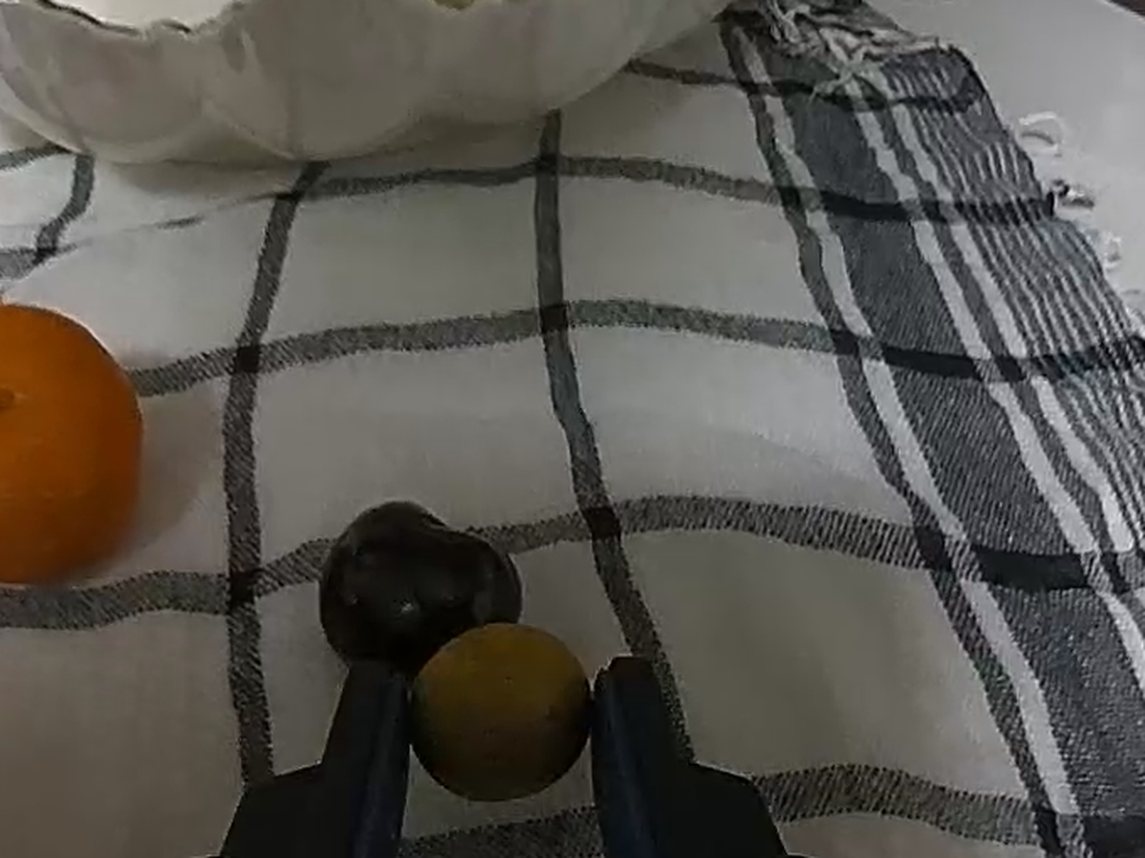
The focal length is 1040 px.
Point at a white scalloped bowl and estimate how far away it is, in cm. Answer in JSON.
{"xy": [226, 51], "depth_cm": 17.5}
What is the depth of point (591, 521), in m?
0.175
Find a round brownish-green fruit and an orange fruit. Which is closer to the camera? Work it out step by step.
Round brownish-green fruit: at (498, 705), depth ≈ 11.7 cm
Orange fruit: at (0, 423), depth ≈ 14.4 cm
Comparison: 11.7 < 14.4
Closer: round brownish-green fruit
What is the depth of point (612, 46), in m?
0.209
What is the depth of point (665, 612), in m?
0.162
